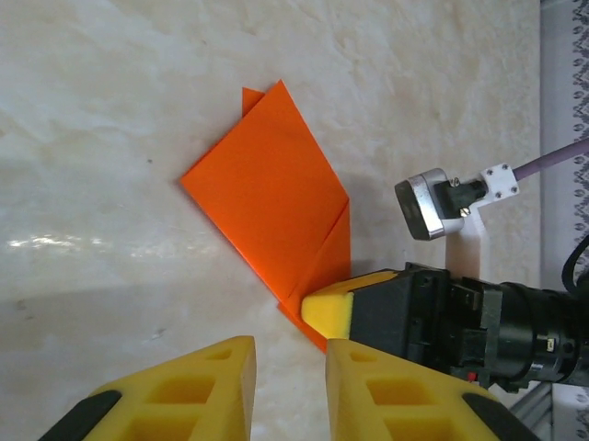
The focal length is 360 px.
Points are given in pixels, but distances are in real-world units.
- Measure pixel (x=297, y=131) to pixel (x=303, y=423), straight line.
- Around 19.2 cm
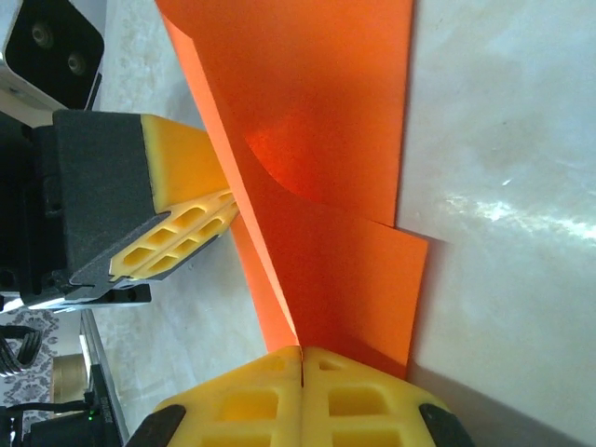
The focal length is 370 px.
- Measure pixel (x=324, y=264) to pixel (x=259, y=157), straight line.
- Around 3.6 cm
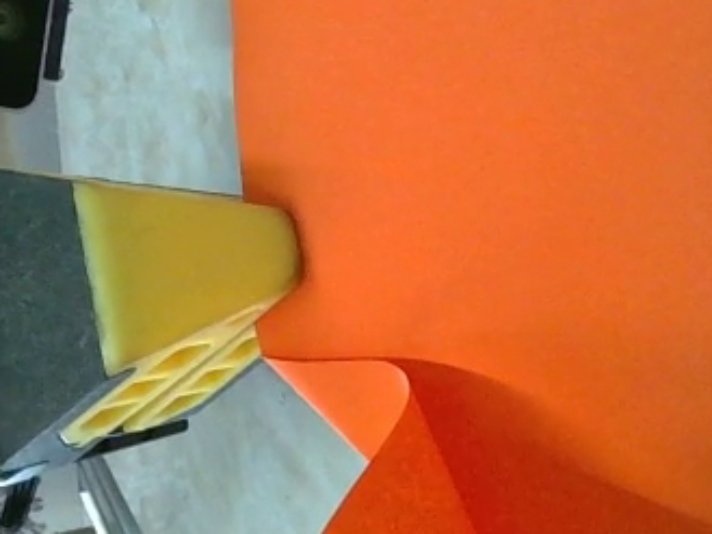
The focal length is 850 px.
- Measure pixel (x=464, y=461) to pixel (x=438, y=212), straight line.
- Around 4.5 cm
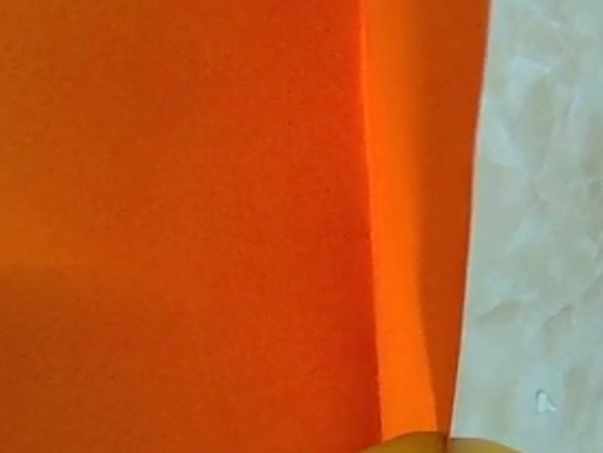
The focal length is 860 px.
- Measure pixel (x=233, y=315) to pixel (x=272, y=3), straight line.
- Around 5.1 cm
